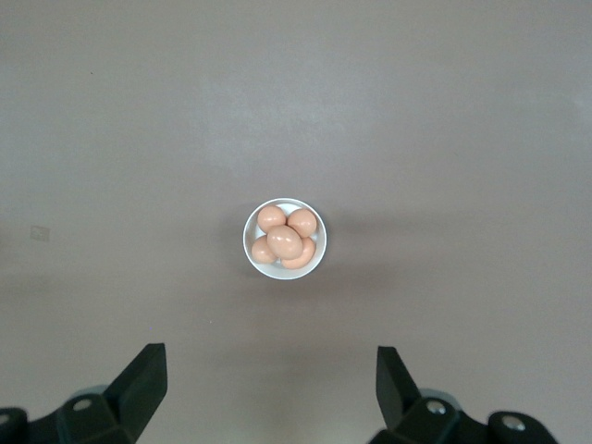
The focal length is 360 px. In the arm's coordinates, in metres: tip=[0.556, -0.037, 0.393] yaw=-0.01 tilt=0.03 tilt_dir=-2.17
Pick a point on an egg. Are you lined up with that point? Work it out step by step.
Egg: at (284, 242)
Going straight down, the gripper lands at: (292, 233)
Offset right in the picture: about -0.011 m
Offset up in the picture: about -0.012 m
Picture right, in the arm's axes = (cos(yaw), sin(yaw)) = (cos(-0.01), sin(-0.01)) = (1.000, -0.010)
Picture up, in the arm's axes = (-sin(yaw), cos(yaw)) = (0.010, 1.000)
Move = offset right * picture right + offset up * picture up = -0.011 * (1.000, -0.010) + (-0.012) * (0.010, 1.000) = (-0.011, -0.012) m
Goal = tip + move = (0.556, -0.037) + (-0.011, -0.012) = (0.545, -0.049) m
Length of the move = sqrt((-0.011)^2 + (-0.012)^2) = 0.016 m
Lined up (within 0.02 m)? 0.016 < 0.02, so yes
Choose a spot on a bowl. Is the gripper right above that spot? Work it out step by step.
Bowl: at (274, 270)
Going straight down, the gripper lands at: (292, 233)
Offset right in the picture: about -0.027 m
Offset up in the picture: about -0.059 m
Picture right, in the arm's axes = (cos(yaw), sin(yaw)) = (cos(-0.01), sin(-0.01)) = (1.000, -0.010)
Picture up, in the arm's axes = (-sin(yaw), cos(yaw)) = (0.010, 1.000)
Move = offset right * picture right + offset up * picture up = -0.027 * (1.000, -0.010) + (-0.059) * (0.010, 1.000) = (-0.028, -0.059) m
Goal = tip + move = (0.556, -0.037) + (-0.028, -0.059) = (0.528, -0.096) m
Length of the move = sqrt((-0.028)^2 + (-0.059)^2) = 0.065 m
Lined up (within 0.02 m)? 0.065 >= 0.02, so no
